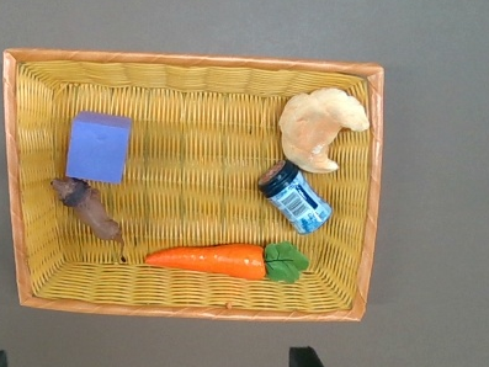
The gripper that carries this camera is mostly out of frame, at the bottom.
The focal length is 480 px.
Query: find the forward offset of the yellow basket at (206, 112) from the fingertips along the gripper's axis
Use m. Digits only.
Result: 0.403
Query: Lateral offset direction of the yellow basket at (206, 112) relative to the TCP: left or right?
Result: right
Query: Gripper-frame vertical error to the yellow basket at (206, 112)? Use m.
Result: up by 0.094
